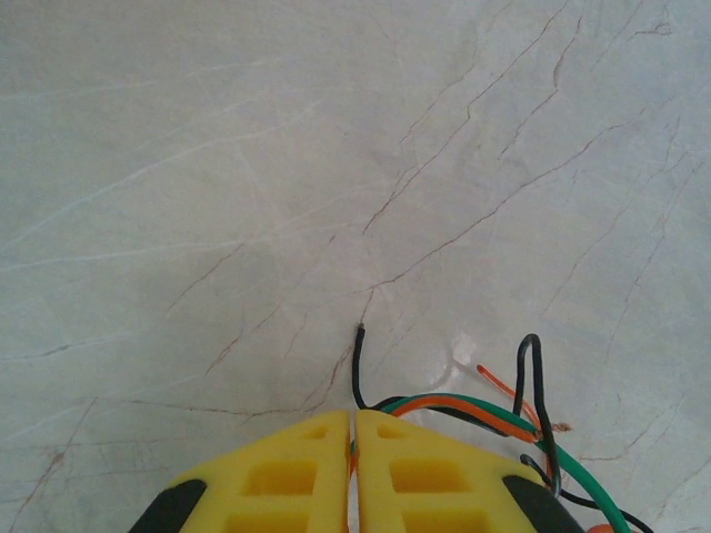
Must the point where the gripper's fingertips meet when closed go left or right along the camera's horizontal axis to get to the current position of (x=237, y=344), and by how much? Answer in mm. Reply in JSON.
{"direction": "left", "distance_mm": 28}

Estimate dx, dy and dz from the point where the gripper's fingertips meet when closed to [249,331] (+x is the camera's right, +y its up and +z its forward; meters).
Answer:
(-0.025, 0.019, 0.015)

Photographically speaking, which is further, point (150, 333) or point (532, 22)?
point (532, 22)

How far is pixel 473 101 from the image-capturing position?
130 mm

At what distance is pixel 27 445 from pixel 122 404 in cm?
2.0

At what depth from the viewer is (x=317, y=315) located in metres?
0.113

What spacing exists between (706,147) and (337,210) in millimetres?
143

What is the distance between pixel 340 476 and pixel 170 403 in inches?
2.19

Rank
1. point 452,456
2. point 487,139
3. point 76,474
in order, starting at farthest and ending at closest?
1. point 487,139
2. point 76,474
3. point 452,456

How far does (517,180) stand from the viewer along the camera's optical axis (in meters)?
0.133

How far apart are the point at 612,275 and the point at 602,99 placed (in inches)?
2.34

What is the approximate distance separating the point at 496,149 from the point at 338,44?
0.181 feet

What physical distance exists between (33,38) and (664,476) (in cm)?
22.0

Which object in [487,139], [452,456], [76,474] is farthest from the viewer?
[487,139]

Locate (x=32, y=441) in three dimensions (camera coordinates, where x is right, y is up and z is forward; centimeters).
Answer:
(-6.9, -3.8, 9.4)

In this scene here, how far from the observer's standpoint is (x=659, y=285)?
0.486 feet

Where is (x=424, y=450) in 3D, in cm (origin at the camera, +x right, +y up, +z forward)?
(1.2, -3.0, 7.1)

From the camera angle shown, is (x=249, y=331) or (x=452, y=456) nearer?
(x=452, y=456)

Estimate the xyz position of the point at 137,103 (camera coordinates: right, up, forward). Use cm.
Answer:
(-5.1, 3.9, 10.3)

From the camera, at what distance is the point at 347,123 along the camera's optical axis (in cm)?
11.8

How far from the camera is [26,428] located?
0.093m

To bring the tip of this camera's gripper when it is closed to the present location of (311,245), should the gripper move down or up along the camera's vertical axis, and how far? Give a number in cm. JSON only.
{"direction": "up", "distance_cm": 4.1}

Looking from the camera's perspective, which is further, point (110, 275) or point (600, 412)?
point (600, 412)

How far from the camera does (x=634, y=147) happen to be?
148 millimetres

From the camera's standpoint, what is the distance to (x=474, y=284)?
127 mm

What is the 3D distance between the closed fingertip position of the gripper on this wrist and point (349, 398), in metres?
0.022

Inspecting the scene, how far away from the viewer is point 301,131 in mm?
115
